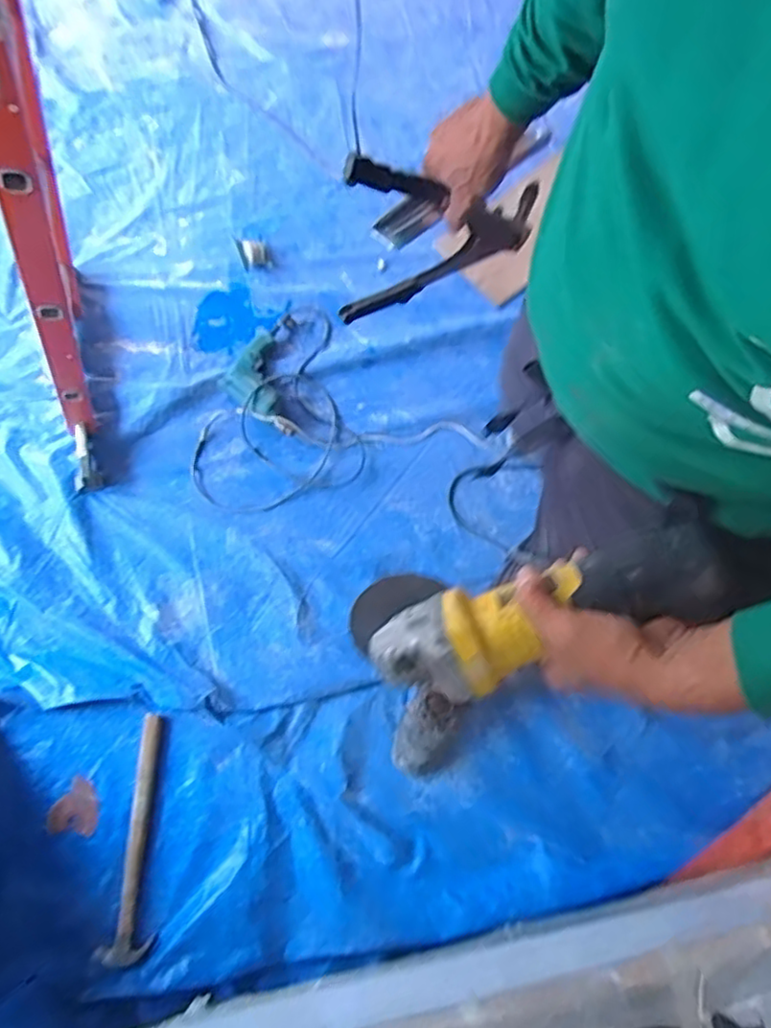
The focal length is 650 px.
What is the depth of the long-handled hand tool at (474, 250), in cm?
73.9
